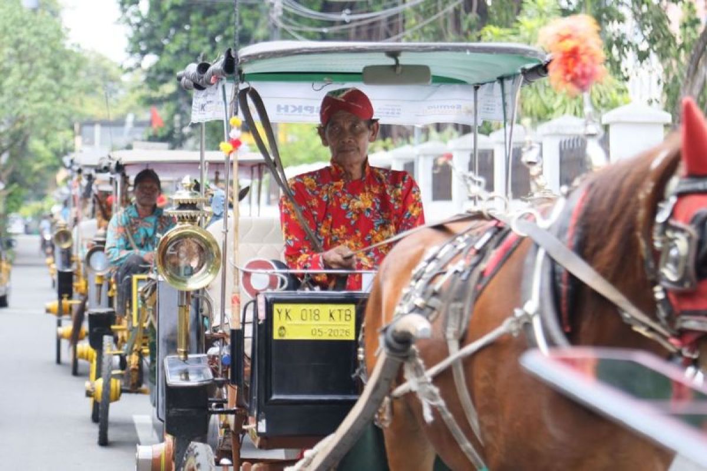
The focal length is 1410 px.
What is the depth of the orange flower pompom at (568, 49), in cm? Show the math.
Opposite edges: (561, 17), (583, 92)
True span ≈ 23.5 cm
Span in the image = √((583 - 561)² + (92 - 17)²) = 78 px
Depth = focal length × true span / span in the image = 1410 × 23.5 / 78 = 424.8 cm
